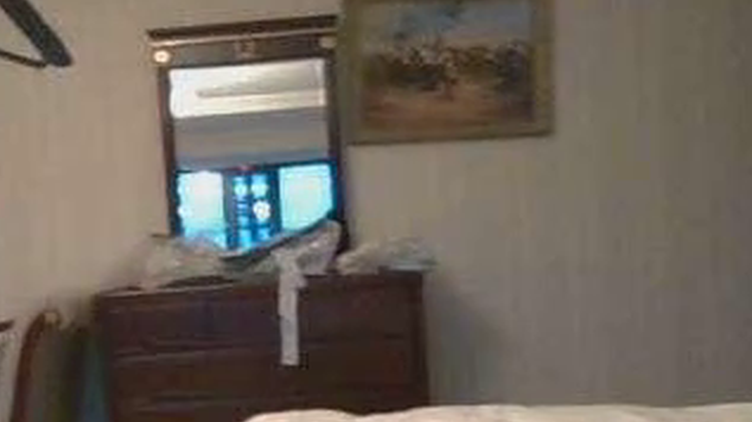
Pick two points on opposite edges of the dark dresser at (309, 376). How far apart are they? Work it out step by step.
Real size ≈ 114.5 cm
Opposite edges: (108, 399), (426, 363)
Size in the image = sqrt((426 - 108)^2 + (399 - 363)^2) = 320 px
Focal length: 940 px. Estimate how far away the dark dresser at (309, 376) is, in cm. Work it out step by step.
Distance from the camera = focal length * real size / size in the image = 940 * 114.5 / 320 = 336.3 cm
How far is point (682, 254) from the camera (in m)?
3.775
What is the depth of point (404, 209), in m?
3.792
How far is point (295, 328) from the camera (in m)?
3.278
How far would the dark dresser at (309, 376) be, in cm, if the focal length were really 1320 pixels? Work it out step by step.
Distance from the camera = focal length * real size / size in the image = 1320 * 114.5 / 320 = 472.3 cm
